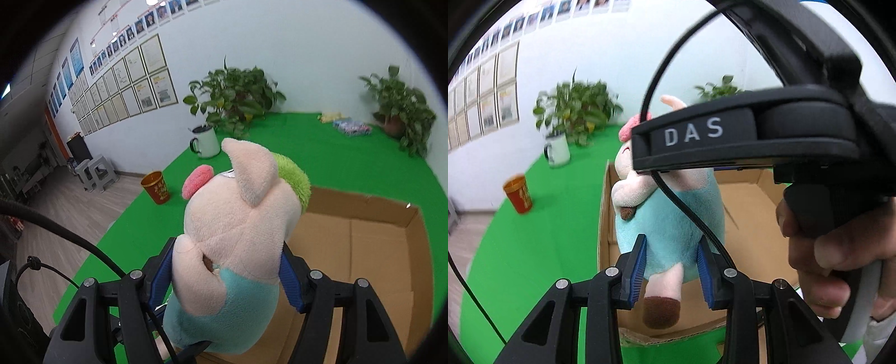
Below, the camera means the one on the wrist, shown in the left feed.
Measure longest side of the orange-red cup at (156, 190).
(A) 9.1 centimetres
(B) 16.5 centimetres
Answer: (A) 9.1 centimetres
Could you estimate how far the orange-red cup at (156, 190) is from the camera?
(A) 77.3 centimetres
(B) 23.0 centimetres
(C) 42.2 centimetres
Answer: (C) 42.2 centimetres
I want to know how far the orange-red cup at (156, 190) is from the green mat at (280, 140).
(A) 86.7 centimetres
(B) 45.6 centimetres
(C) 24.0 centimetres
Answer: (B) 45.6 centimetres
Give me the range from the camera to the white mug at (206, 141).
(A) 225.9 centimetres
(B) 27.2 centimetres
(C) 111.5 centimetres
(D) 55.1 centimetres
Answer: (D) 55.1 centimetres
